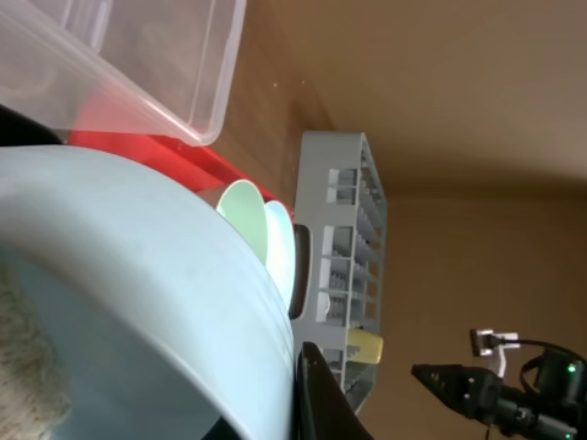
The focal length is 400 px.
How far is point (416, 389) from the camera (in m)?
1.017
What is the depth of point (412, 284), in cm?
107.3
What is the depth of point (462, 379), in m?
0.520
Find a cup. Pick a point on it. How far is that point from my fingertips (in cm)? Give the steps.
Where the fingertips would meet: at (289, 361), depth ≈ 9.5 cm
Cup: at (363, 348), depth ≈ 79.3 cm
Forward = object depth − fingertip depth = 79.3 − 9.5 = 69.8 cm
Right of the fingertips ≈ 14.2 cm
Down from the fingertips ≈ 22.1 cm
Distance = √(forward² + right² + down²) = √(69.8² + 14.2² + 22.1²) = 74.6 cm
